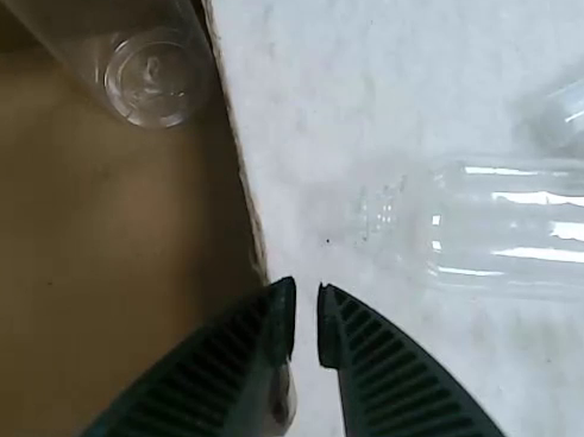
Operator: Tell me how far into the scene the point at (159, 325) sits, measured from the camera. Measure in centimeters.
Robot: 18.4 cm
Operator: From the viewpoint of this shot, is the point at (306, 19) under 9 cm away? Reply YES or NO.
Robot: NO
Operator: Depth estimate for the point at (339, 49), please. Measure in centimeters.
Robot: 20.8 cm
